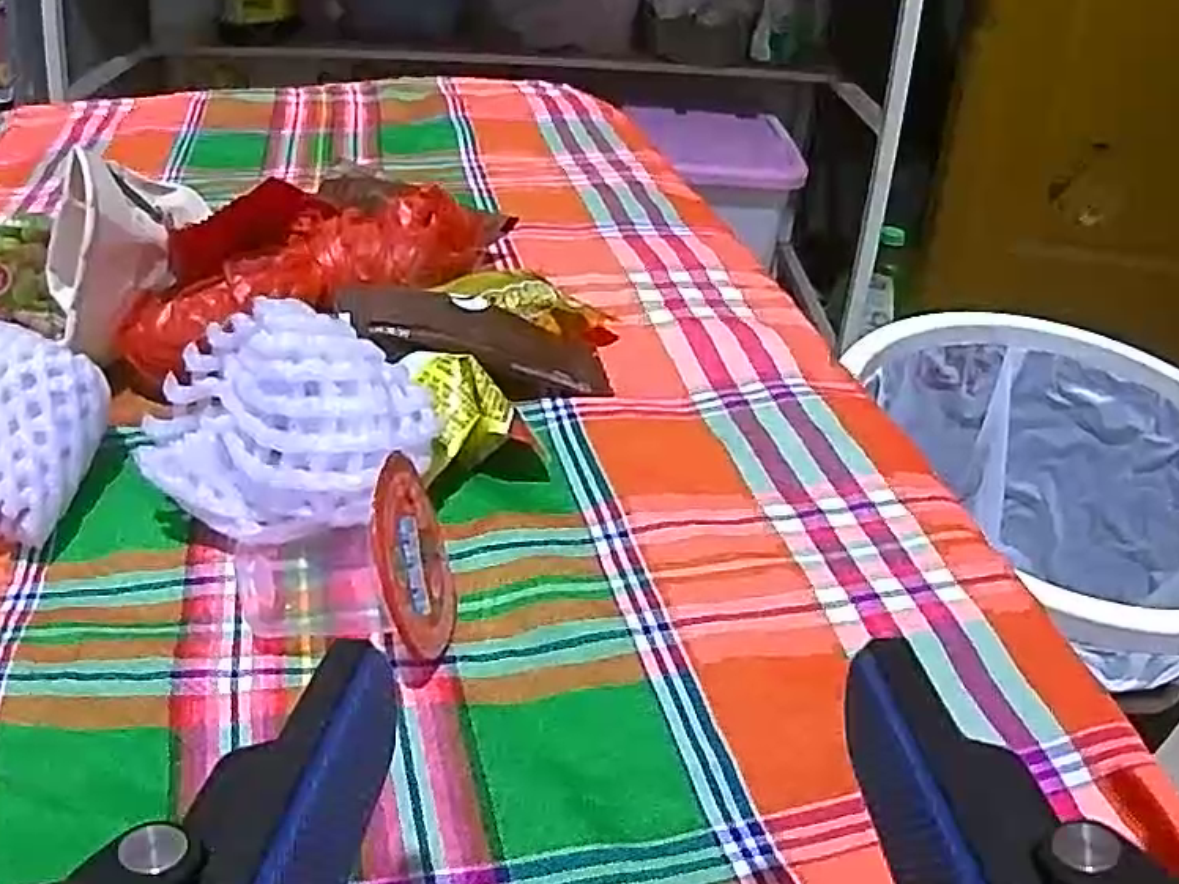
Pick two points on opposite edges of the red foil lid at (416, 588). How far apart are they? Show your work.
Physical size ≈ 4.8 cm
Edges: (390, 459), (433, 667)
Size in the image = √((433 - 390)² + (667 - 459)²) = 212 px
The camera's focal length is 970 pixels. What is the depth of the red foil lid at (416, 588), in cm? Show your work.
Depth = focal length × physical size / size in the image = 970 × 4.8 / 212 = 22.0 cm
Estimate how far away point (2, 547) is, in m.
0.230
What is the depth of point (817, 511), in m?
0.277
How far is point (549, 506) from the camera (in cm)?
26.6
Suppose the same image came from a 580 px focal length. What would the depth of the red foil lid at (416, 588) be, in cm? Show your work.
Depth = focal length × physical size / size in the image = 580 × 4.8 / 212 = 13.1 cm
